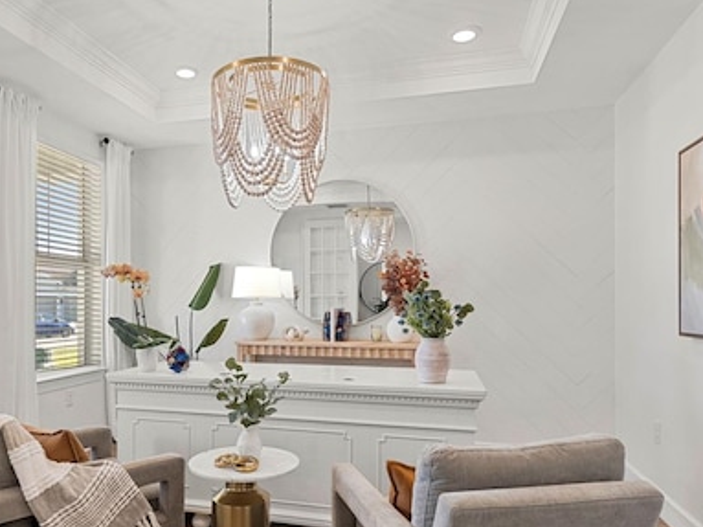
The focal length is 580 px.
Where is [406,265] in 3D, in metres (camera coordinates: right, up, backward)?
(0.38, -0.02, -4.37)

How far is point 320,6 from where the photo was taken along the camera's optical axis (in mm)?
3376

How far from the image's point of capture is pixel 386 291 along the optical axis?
4294mm

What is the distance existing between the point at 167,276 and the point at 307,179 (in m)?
2.70

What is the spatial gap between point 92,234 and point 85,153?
68 centimetres

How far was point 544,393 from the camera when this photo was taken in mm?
4613

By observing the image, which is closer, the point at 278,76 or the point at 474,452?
the point at 474,452

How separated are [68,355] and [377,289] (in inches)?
102

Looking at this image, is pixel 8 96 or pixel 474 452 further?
pixel 8 96

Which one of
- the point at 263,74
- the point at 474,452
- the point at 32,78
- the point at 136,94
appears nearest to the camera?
the point at 474,452

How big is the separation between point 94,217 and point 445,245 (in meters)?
3.00

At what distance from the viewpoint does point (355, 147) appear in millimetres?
4984

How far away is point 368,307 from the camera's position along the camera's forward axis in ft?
16.0

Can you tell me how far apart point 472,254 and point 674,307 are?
1.60 meters

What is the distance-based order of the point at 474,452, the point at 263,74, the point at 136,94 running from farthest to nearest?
1. the point at 136,94
2. the point at 263,74
3. the point at 474,452

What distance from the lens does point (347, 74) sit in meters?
4.32

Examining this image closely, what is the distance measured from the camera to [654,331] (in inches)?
147

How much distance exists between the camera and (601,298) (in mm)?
4608

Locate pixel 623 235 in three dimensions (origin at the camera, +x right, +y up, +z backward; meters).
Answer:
(1.89, 0.18, -4.42)

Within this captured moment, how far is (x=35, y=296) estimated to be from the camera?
4057 millimetres

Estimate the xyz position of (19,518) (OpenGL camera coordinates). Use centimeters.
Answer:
(-115, -89, -184)

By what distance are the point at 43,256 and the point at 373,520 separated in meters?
3.53

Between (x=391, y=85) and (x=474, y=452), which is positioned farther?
(x=391, y=85)
